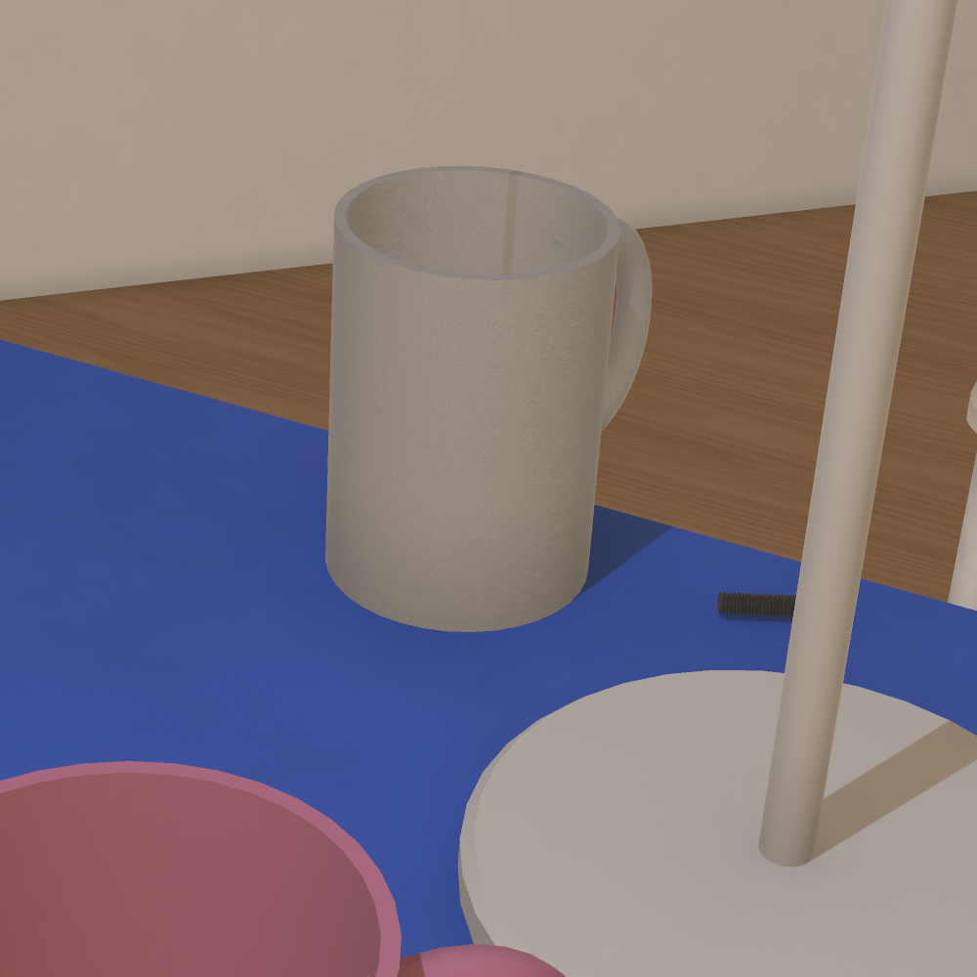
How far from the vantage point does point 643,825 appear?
0.487 m

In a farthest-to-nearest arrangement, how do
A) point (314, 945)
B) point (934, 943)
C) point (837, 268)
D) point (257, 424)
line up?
point (837, 268) > point (257, 424) > point (934, 943) > point (314, 945)

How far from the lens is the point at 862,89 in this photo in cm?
318.8

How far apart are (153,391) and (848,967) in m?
0.316

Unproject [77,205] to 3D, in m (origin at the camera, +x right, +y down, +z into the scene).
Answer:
(-0.523, -0.360, 2.811)

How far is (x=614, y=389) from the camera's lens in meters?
0.625

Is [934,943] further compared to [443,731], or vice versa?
[443,731]

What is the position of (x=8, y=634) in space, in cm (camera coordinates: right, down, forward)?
(-12.2, 3.7, 56.2)

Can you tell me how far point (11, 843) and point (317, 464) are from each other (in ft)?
0.995

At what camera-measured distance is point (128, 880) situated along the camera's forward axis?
1.191ft

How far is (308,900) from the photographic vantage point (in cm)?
35.2

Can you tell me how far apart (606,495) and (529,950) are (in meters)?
2.045

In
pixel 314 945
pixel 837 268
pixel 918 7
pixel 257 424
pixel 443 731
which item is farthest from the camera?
pixel 837 268

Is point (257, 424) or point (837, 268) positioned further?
point (837, 268)

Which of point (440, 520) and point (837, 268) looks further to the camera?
point (837, 268)

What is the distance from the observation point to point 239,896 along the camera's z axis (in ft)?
1.184

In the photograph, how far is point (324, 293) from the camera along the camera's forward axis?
290.8 centimetres

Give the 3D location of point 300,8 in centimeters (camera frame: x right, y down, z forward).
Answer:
(-23.8, -60.8, 279.6)

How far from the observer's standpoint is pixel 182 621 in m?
0.571

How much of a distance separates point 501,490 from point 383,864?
107 millimetres

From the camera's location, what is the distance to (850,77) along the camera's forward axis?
124.83 inches

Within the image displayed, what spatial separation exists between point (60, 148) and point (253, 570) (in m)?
2.265

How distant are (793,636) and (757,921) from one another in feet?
0.201
